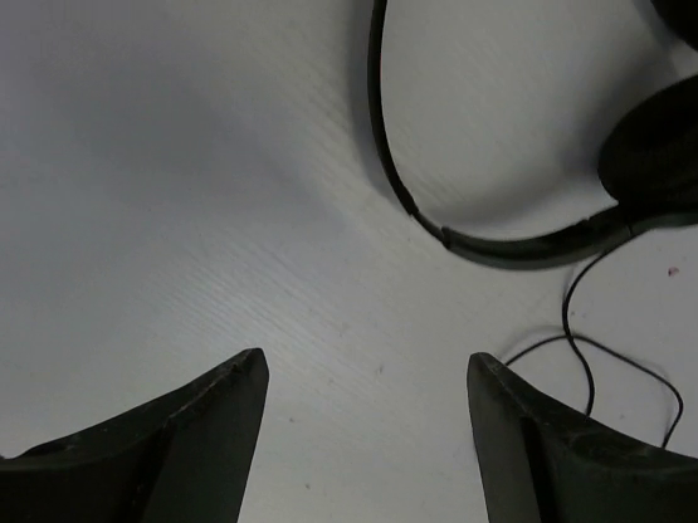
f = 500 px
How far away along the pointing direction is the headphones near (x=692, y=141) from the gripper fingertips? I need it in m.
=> 0.090 m
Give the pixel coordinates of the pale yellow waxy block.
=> This photo doesn't show any pale yellow waxy block.
